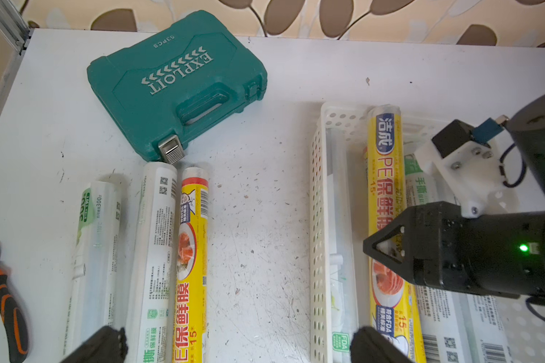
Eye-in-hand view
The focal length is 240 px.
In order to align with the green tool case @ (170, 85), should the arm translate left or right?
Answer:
left
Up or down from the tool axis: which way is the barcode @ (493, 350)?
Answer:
down
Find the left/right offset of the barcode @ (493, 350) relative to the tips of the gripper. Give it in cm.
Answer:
right 29.5
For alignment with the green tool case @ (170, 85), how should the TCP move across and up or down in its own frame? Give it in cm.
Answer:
left 10.6, up 6.8
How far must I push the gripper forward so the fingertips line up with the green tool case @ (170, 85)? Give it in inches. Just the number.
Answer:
13.9
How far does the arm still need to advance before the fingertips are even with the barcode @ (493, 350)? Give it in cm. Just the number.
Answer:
11.3
